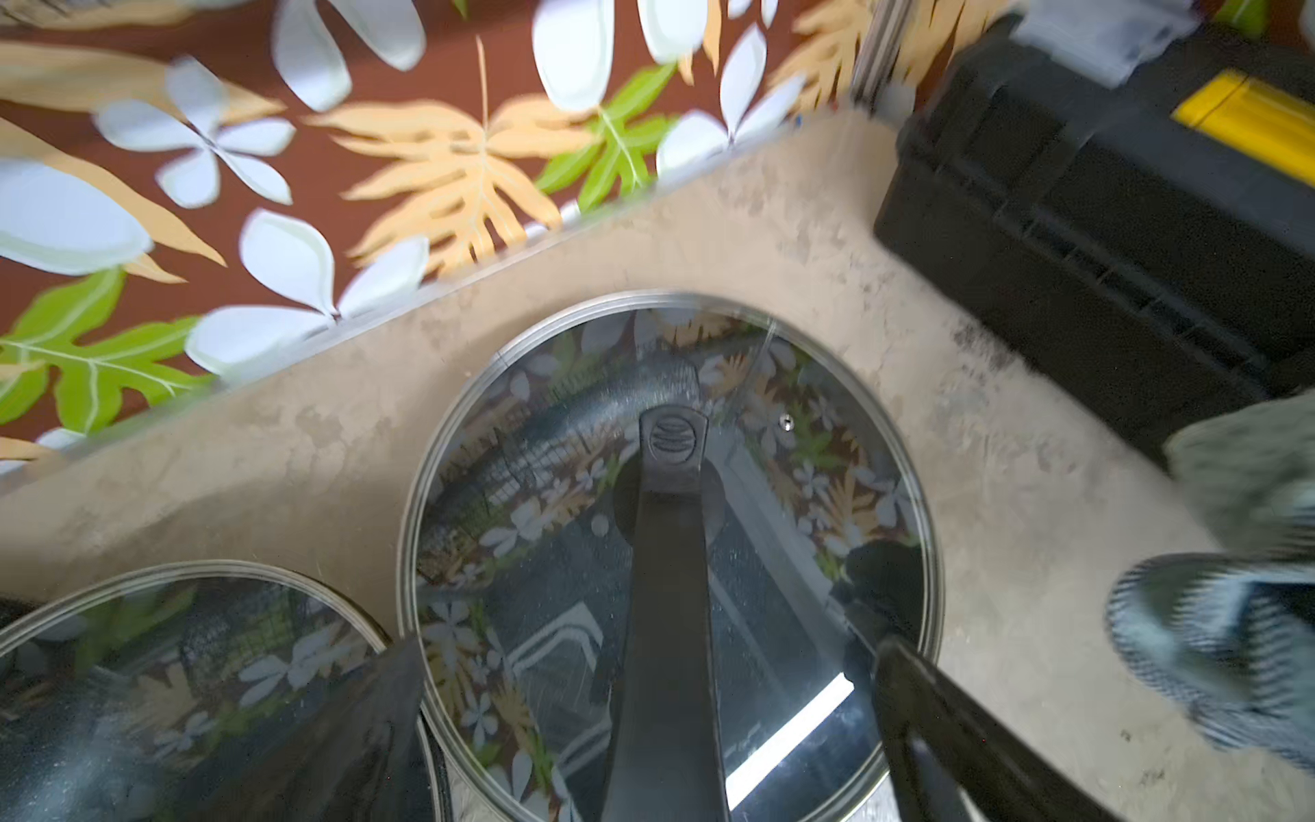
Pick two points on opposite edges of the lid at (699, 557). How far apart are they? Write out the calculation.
Actual size ≈ 30.0 cm
Opposite edges: (403, 557), (934, 557)
Size in pixels = 934 − 403 = 531 px
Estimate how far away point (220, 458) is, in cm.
38.3
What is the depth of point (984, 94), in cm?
34.4
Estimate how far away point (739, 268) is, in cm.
47.9
